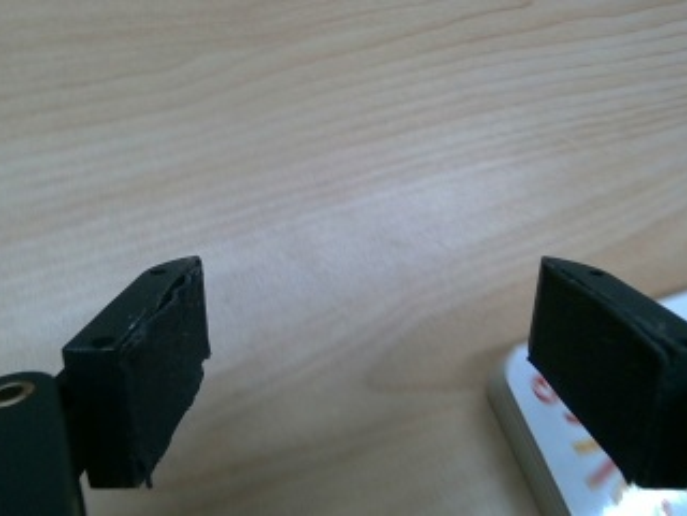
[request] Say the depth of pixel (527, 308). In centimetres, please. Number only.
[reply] 14.1
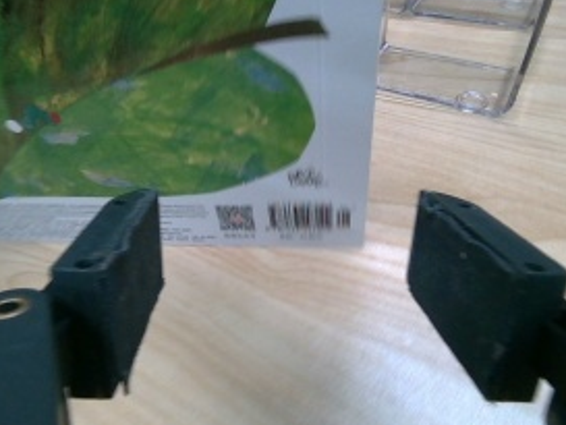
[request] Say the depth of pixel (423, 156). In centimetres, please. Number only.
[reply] 22.0
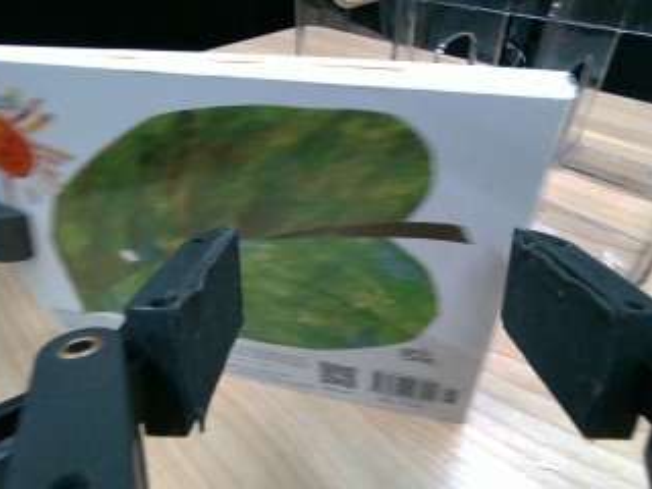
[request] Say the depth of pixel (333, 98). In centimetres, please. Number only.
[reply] 10.1
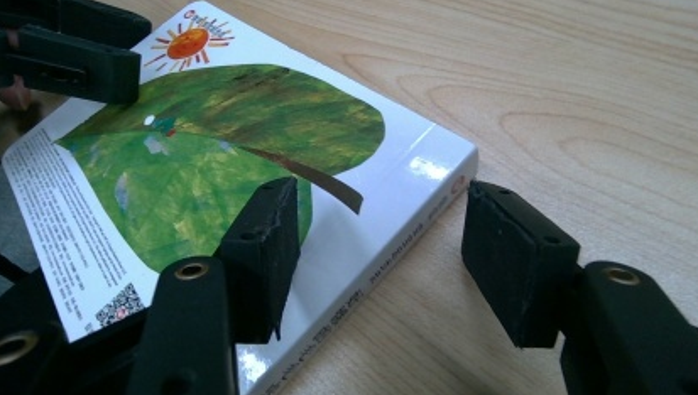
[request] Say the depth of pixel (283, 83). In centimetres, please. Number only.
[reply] 14.9
